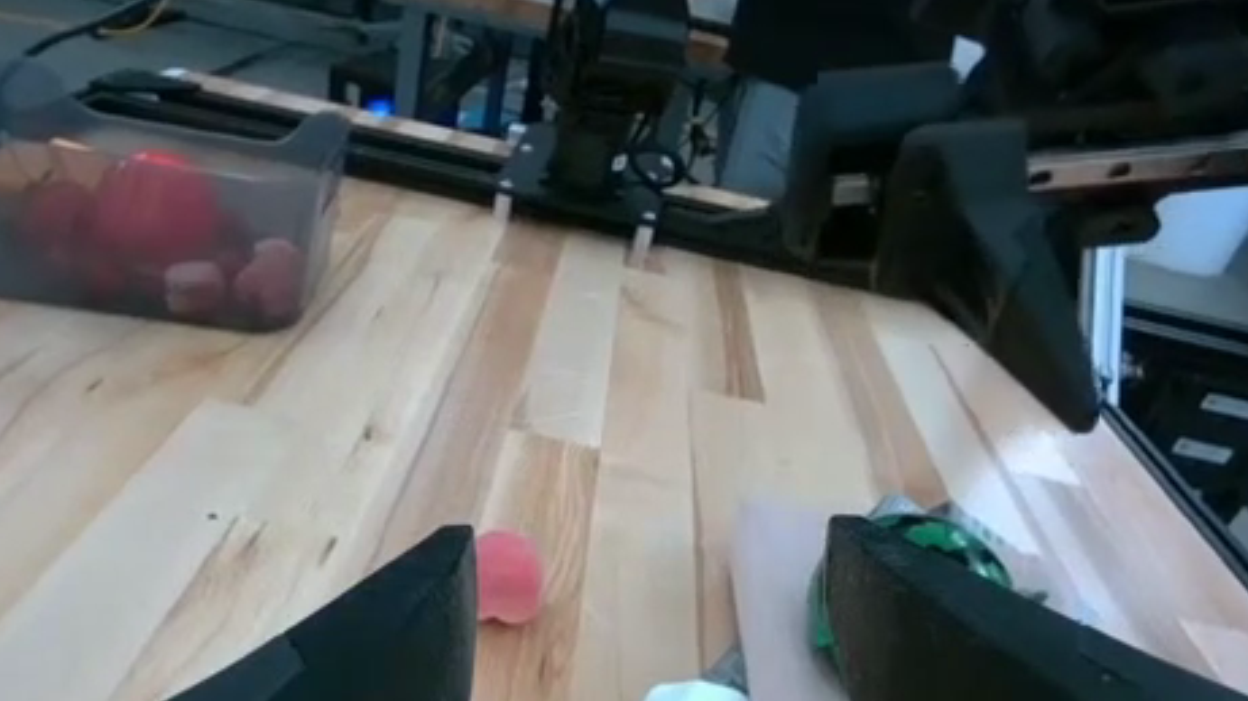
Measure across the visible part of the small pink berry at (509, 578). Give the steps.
Physical span ≈ 3.3 cm
Endpoints: (507, 528), (511, 626)
Apparent span = √((511 - 507)² + (626 - 528)²) = 98 px
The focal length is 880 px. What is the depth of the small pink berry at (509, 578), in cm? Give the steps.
Distance = focal length · physical span / apparent span = 880 · 3.3 / 98 = 29.6 cm
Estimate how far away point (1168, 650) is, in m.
0.369
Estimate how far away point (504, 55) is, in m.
2.864
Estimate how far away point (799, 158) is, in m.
0.237
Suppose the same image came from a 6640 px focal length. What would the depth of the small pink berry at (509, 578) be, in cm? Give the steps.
Distance = focal length · physical span / apparent span = 6640 · 3.3 / 98 = 223.6 cm
